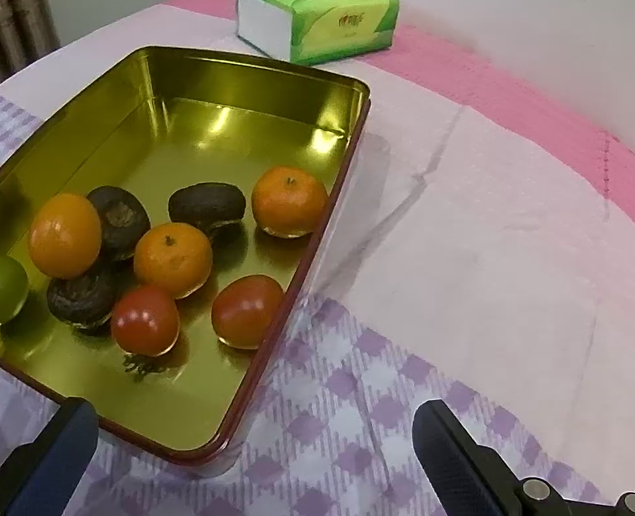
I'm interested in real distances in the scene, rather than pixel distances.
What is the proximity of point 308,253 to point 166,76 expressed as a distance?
207mm

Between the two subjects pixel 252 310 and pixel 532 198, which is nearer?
pixel 252 310

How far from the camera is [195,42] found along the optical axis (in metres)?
0.363

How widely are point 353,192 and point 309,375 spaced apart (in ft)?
0.393

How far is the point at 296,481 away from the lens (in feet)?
0.488

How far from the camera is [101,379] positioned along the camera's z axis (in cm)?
16.0

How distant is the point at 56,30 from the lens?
2.720 feet

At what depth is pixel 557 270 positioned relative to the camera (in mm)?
236

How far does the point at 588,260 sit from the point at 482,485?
242 mm

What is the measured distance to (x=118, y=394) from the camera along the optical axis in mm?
158

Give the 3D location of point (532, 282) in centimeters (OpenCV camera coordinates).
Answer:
(13.3, 1.2, 22.7)

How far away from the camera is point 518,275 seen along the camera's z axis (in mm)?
228

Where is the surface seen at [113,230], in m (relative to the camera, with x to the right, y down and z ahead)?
(-0.100, -0.015, 0.184)

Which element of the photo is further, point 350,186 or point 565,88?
point 565,88

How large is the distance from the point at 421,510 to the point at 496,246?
160 millimetres

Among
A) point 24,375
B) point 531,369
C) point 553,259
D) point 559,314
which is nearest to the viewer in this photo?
point 24,375

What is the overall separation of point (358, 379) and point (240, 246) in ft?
0.301

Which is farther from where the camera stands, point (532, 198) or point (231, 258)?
point (532, 198)

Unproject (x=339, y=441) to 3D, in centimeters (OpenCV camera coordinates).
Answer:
(1.1, 7.7, 16.1)

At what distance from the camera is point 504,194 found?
0.270 metres

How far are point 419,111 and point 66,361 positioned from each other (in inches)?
12.16

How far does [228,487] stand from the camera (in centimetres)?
14.4

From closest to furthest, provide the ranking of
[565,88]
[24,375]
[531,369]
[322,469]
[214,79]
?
[24,375], [322,469], [531,369], [214,79], [565,88]
